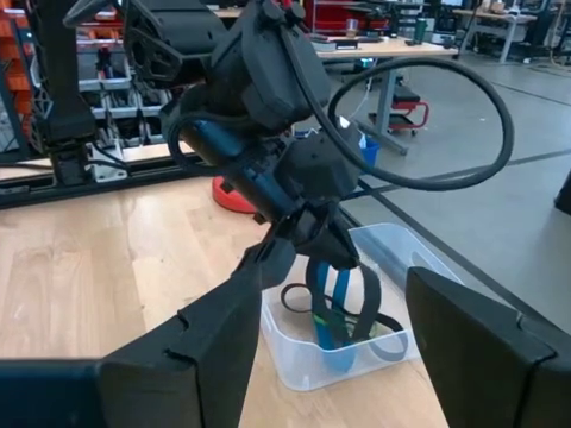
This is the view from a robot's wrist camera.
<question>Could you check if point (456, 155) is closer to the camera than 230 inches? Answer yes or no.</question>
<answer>yes</answer>
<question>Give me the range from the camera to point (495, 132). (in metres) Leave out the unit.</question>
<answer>3.397</answer>
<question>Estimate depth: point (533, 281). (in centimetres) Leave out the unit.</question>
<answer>172.6</answer>
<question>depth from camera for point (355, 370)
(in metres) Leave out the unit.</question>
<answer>0.366</answer>
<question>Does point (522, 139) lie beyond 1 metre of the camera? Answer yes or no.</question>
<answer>yes</answer>
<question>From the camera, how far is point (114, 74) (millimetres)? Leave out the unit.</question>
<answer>2043</answer>
